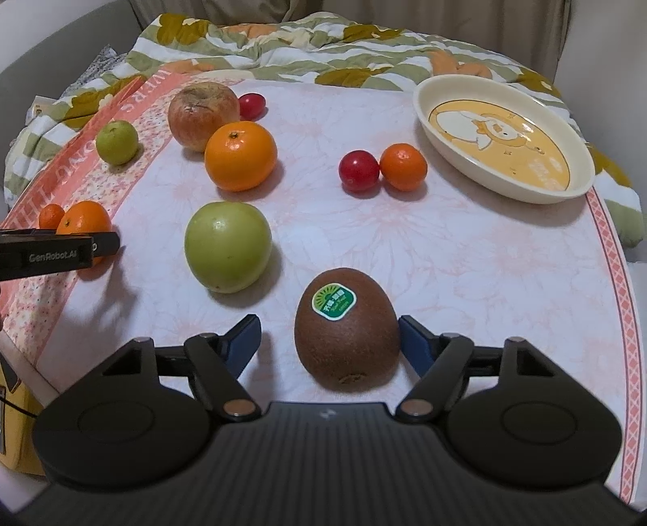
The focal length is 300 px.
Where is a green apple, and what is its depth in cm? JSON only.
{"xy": [227, 238], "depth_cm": 15.7}
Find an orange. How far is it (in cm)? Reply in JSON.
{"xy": [241, 152], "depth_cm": 20.6}
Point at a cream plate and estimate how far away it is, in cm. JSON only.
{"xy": [497, 134], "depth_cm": 26.6}
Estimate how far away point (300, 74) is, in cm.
71.5
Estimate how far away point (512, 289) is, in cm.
17.8
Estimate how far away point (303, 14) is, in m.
1.075
